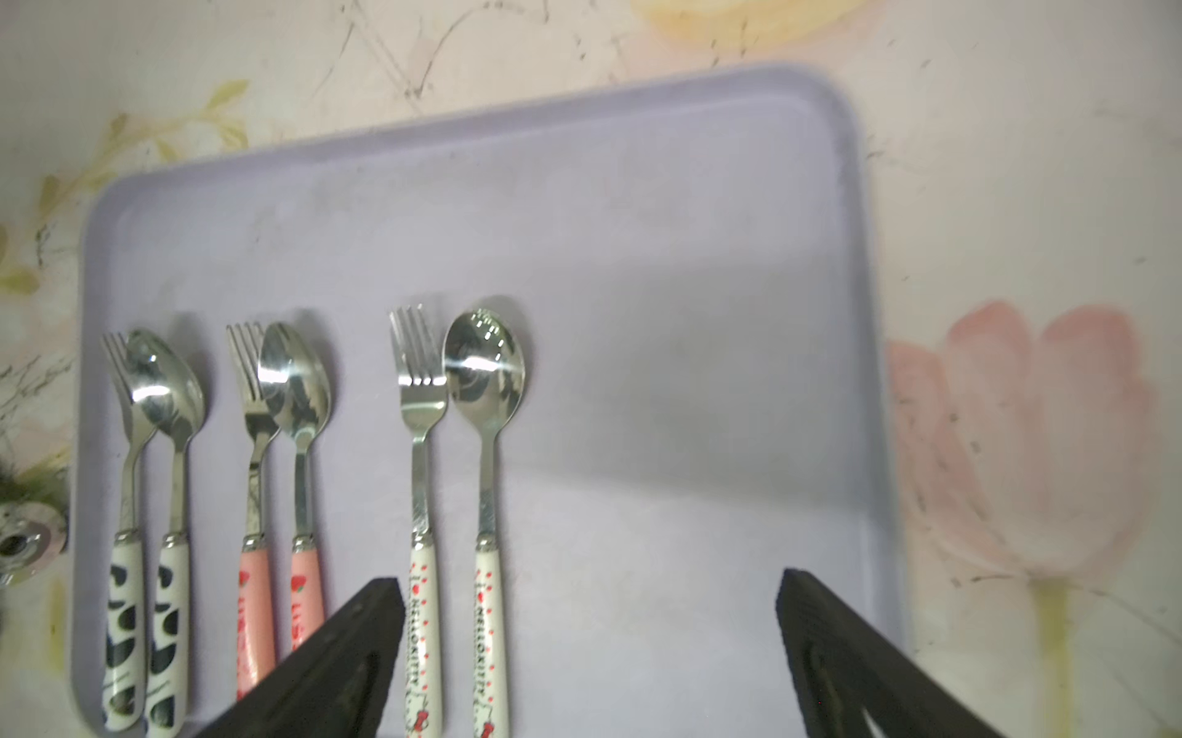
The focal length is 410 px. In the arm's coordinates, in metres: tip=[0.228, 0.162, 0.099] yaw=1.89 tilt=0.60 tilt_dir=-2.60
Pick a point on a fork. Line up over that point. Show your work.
Fork: pixel (416, 347)
Spot straight below the gripper: (617, 511)
Gap right in the picture: about -0.096 m
Gap up in the picture: about 0.069 m
Picture right, in the arm's axes = (cos(yaw), sin(yaw)) = (cos(1.89), sin(1.89)) = (-0.314, 0.949)
Picture up, in the arm's axes = (-sin(yaw), cos(yaw)) = (-0.949, -0.314)
Move = gap right * picture right + gap up * picture up = -0.096 * (-0.314, 0.949) + 0.069 * (-0.949, -0.314) = (-0.035, -0.113) m
New position = tip + move = (0.228, 0.162) + (-0.035, -0.113) = (0.193, 0.049) m
Length of the move = sqrt((-0.035)^2 + (-0.113)^2) = 0.118 m
Lined up before moving (within 0.02 m)? 0.118 >= 0.02, so no
